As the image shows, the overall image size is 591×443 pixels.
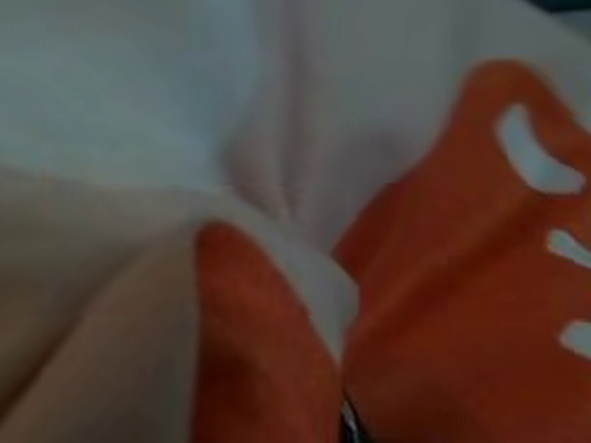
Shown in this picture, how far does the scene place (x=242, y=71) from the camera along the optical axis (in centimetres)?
11.8

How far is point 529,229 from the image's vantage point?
0.412 feet

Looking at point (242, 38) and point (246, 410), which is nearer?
point (246, 410)

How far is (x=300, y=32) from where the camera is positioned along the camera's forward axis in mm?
127

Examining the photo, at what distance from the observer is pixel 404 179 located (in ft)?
0.41

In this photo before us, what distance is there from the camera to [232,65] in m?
0.12

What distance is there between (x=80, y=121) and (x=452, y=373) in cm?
5.4

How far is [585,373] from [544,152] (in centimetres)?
4.0

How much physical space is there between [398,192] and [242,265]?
5.8 centimetres

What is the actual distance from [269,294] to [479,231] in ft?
0.19

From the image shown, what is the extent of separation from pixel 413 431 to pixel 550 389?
19mm

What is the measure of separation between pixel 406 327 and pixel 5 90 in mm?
56

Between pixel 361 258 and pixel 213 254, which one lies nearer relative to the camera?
pixel 213 254

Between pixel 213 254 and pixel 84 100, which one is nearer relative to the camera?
pixel 213 254

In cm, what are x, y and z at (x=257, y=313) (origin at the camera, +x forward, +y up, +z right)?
(6.8, -0.7, -0.3)

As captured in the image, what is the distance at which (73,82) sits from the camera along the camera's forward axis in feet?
0.33

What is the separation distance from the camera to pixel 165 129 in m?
0.10

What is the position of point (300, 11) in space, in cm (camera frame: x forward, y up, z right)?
(12.8, 3.1, 0.0)

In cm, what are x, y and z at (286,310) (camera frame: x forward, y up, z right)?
(7.0, -0.7, -0.1)

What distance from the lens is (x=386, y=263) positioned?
0.375 feet

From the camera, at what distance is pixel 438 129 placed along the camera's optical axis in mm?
131
